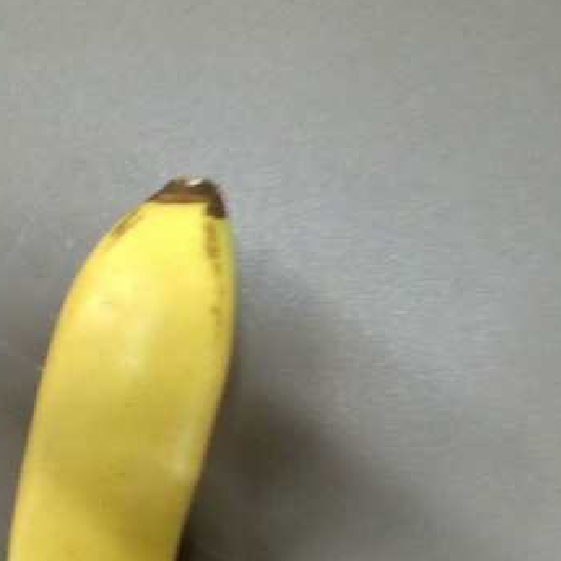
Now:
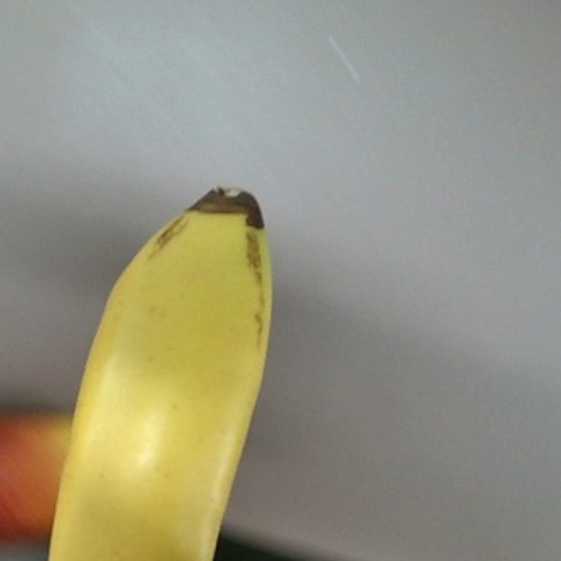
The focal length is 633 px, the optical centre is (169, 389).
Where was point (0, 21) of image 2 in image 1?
[403, 326]
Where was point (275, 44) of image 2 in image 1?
out of view
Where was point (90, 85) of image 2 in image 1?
[531, 479]
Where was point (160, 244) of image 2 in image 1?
moved
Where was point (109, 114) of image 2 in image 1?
[549, 538]
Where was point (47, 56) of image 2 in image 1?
[470, 408]
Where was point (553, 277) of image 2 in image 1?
out of view
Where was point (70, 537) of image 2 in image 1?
moved
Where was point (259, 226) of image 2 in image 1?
moved
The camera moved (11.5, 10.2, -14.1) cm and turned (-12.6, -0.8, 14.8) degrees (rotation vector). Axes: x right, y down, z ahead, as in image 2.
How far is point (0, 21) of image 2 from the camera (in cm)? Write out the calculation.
Match in image 1: (403, 326)
Lens distortion: small
Without the rotation = (403, 326) rotated by (12.6, 0.8, -14.8) degrees = (383, 116)
Shift in x = 383 − 0 = 383 px
Pixels from centre = 383 − 169 = 214 px
Depth = (focal length × move right − pixels from centre × move ahead) ÷ shift = (633 × 11.5 − 214 × (-14.1)) ÷ 383 = (7279.5 − (-3017.4)) ÷ 383 = 10296.9 ÷ 383 = 26.9 cm
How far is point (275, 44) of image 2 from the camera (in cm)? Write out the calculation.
Match in image 1: out of view, so can't triangulate
Depth ≈ 27.0 cm
